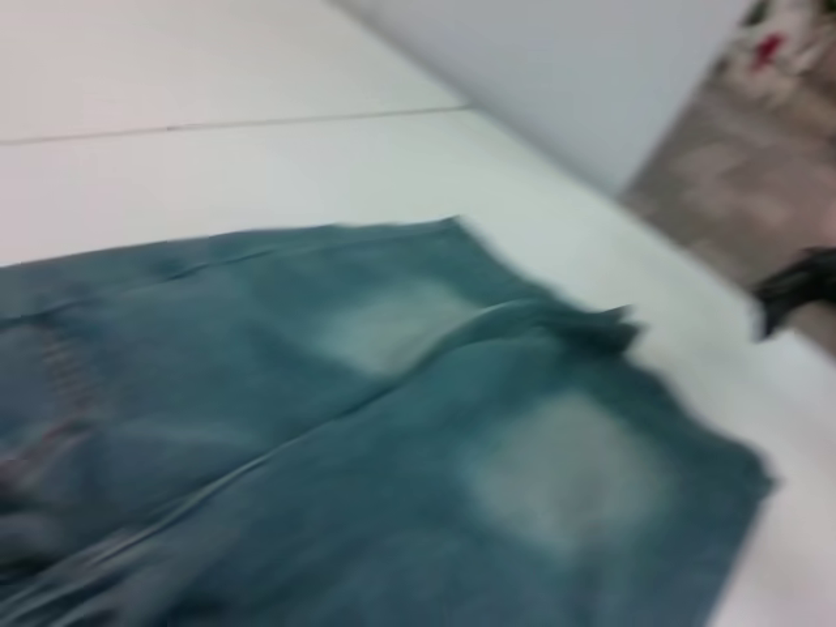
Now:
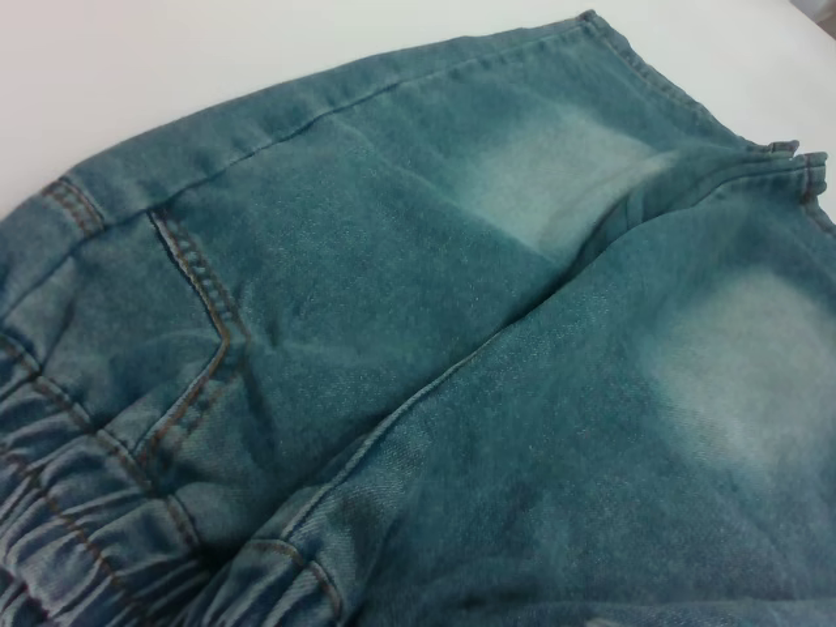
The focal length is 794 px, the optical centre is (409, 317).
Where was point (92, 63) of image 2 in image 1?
out of view
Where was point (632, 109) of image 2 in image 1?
[483, 287]
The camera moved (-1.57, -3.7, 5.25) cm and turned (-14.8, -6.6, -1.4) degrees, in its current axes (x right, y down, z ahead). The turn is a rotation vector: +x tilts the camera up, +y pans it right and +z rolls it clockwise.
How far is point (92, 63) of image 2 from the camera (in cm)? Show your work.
Same point in image 1: out of view, so can't triangulate
Estimated depth ≈ 33.5 cm
